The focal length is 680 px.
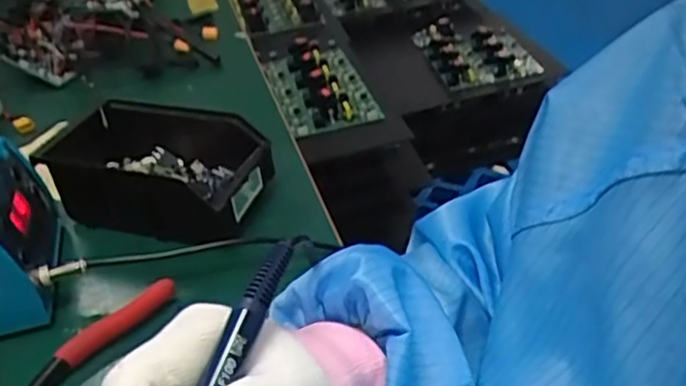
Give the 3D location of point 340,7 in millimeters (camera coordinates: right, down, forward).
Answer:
(-8, -632, 2326)

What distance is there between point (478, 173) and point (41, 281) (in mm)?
1436

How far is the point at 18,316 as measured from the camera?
18.22 inches

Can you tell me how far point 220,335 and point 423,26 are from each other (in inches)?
73.44

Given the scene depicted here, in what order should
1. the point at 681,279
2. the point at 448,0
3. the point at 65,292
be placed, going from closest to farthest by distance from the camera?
the point at 681,279
the point at 65,292
the point at 448,0

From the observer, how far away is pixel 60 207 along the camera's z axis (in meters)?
0.566

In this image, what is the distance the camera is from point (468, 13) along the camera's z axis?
2.049 meters

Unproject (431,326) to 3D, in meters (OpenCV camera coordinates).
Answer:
(0.041, 0.062, 0.317)

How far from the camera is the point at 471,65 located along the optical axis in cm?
175.8

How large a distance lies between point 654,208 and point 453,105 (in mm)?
1412

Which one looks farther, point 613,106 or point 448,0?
point 448,0

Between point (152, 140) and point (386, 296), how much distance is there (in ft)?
1.249

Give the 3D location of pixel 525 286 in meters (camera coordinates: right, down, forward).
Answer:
(0.084, 0.043, 0.315)

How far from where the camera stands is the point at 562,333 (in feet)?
0.958

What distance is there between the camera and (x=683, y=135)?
249 mm

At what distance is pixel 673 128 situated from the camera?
255mm

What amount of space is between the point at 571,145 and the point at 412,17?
6.343ft

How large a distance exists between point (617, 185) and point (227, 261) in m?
0.316

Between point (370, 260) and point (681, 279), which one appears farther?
point (370, 260)

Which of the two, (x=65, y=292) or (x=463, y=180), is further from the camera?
(x=463, y=180)

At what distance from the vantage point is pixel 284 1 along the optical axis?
1800 millimetres

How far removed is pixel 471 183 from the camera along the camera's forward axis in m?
1.774

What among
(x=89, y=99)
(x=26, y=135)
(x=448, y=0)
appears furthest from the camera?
(x=448, y=0)
